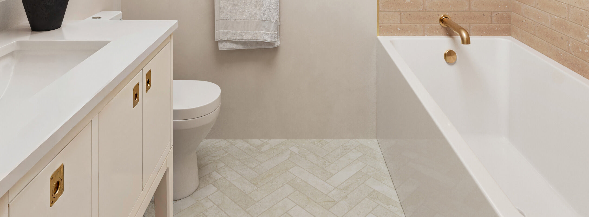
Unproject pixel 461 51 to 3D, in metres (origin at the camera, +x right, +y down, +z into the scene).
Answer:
(0.89, -0.30, 2.32)

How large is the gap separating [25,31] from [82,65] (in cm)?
51

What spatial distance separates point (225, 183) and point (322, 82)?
0.81 metres

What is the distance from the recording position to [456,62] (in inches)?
91.4

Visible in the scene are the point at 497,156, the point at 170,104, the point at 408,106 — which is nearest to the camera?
the point at 170,104

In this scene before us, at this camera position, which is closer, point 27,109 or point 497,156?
point 27,109

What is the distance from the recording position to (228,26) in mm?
2301

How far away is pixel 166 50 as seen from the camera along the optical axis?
51.7 inches

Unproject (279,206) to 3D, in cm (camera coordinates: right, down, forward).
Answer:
(-6, 42, 188)

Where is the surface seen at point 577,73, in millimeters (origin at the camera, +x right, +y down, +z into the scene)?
(1128, -140, 1736)

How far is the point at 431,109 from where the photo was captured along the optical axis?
1.45 meters

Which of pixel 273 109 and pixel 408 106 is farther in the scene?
pixel 273 109

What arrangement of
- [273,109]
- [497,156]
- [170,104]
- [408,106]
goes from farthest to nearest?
[273,109] → [497,156] → [408,106] → [170,104]

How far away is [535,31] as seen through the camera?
2.08 metres

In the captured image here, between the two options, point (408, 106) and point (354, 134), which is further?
point (354, 134)

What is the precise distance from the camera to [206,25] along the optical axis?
237cm

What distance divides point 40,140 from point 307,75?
193 centimetres

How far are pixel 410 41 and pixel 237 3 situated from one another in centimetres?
95

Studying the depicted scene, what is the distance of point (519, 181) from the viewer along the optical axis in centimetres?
184

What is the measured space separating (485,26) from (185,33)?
164 cm

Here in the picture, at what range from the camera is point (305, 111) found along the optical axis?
8.32 feet

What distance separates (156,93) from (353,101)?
1.50 m

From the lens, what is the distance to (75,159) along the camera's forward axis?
0.74 m
